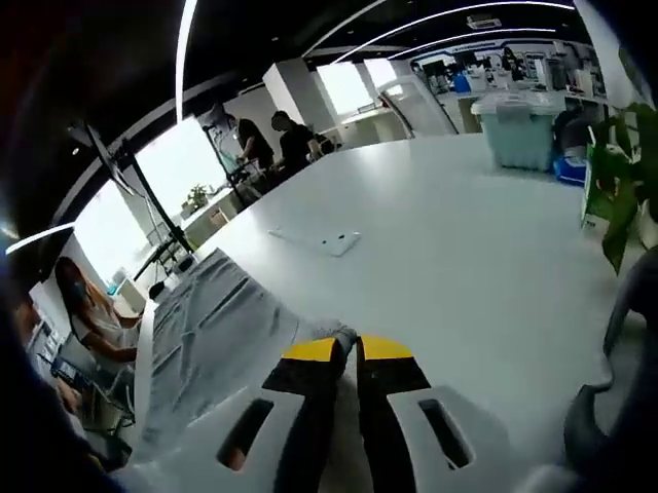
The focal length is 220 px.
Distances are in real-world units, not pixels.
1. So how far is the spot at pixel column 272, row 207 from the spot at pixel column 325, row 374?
It comes to 73.1 centimeters.
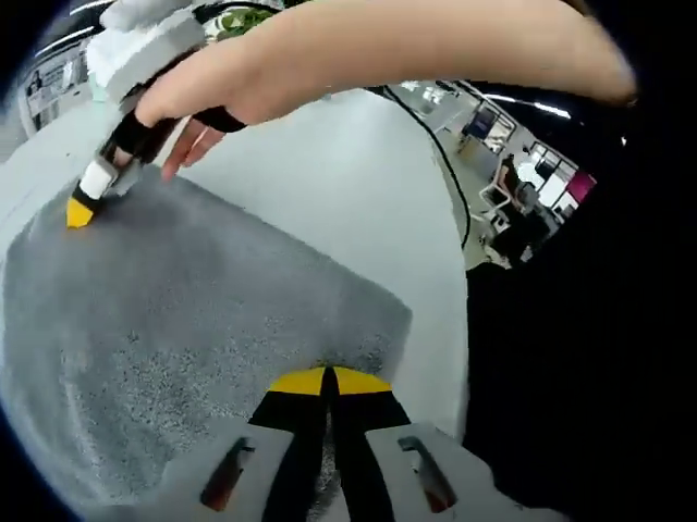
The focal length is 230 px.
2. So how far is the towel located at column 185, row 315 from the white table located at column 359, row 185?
It comes to 23.0 centimeters.
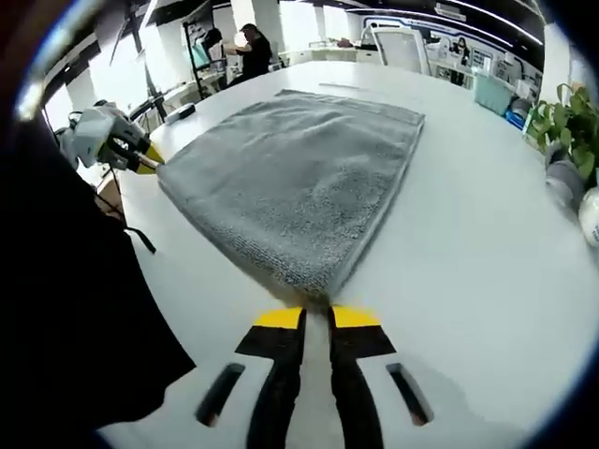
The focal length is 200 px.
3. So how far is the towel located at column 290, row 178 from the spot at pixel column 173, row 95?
It comes to 223.4 centimeters.
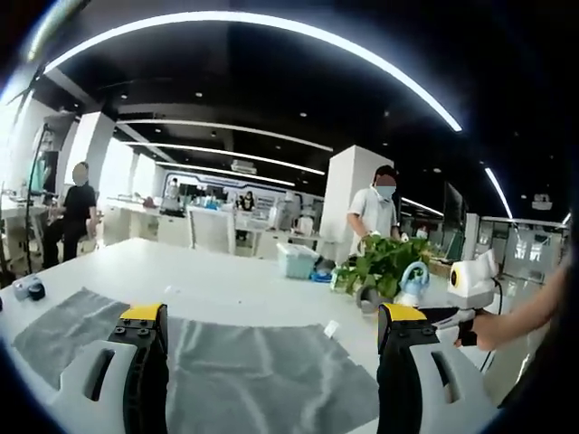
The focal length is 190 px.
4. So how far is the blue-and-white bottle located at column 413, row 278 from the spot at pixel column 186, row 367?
It comes to 71.5 centimeters.
